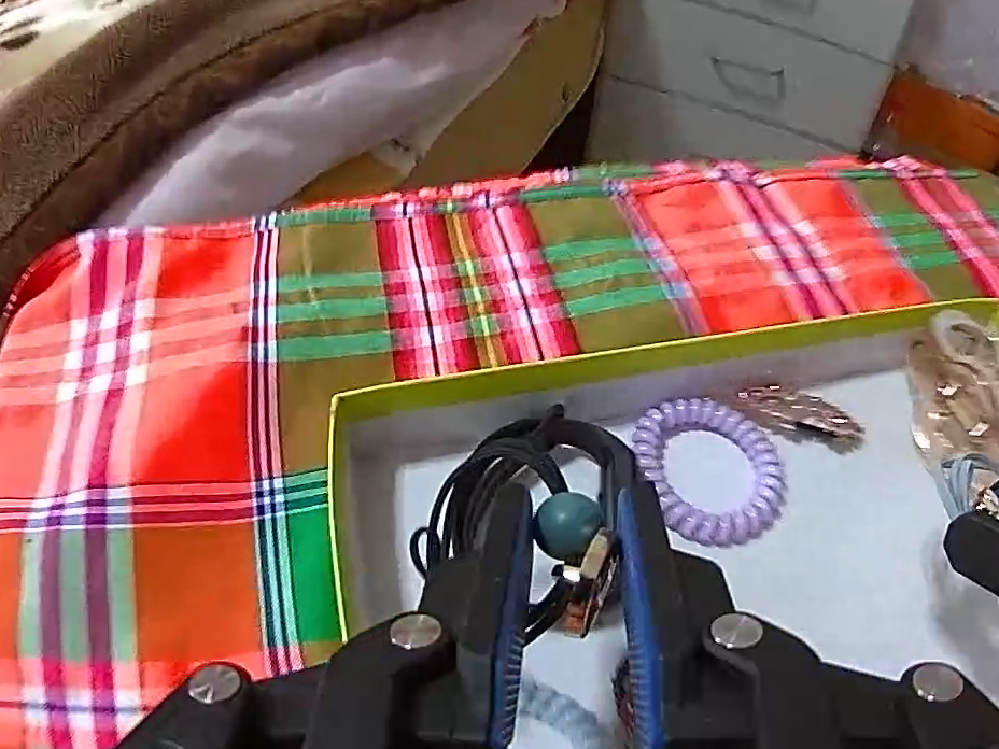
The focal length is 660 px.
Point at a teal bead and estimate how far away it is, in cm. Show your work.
Position in the image: (563, 523)
Opposite edges: (548, 555), (583, 494)
Size in the image = sqrt((583 - 548)^2 + (555 - 494)^2) = 70 px
Real size: about 1.3 cm
Depth = focal length * real size / size in the image = 660 * 1.3 / 70 = 12.3 cm
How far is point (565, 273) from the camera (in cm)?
26.2
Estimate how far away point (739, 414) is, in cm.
22.3
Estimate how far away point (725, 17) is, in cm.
76.6
